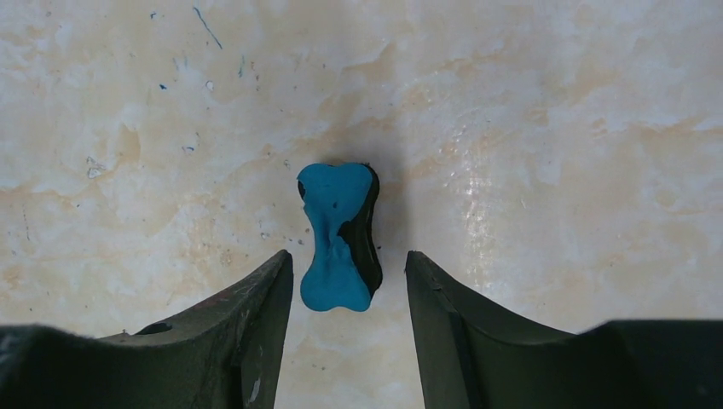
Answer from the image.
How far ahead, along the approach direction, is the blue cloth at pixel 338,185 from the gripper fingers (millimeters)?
~39 millimeters

